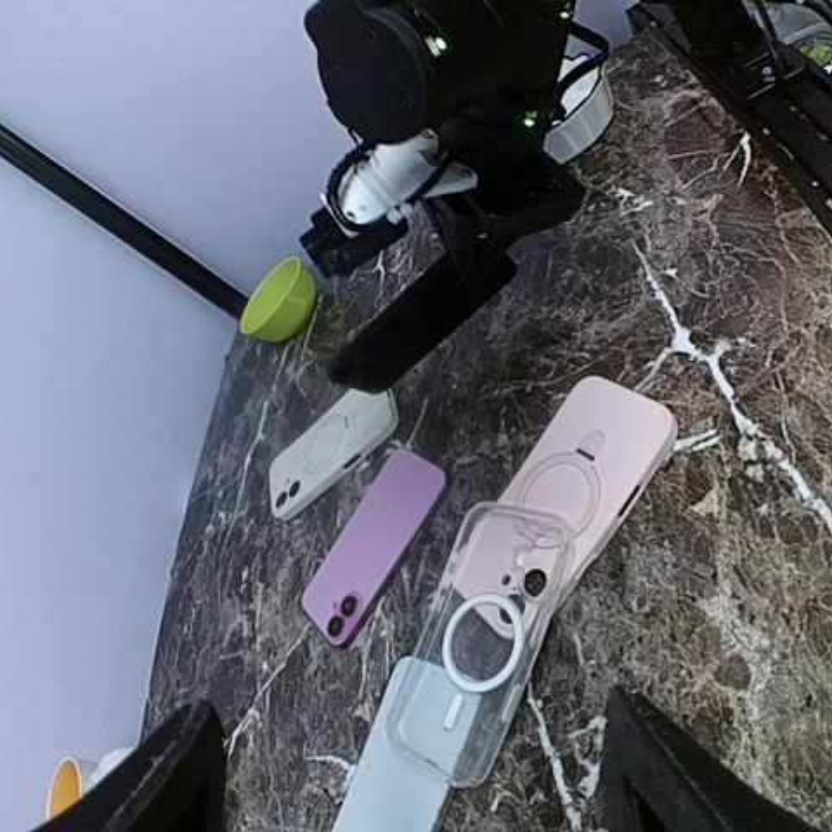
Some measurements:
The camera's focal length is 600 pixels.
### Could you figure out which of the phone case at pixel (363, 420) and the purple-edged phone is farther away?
It would be the phone case.

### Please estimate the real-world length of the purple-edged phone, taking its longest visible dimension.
close to 142 millimetres

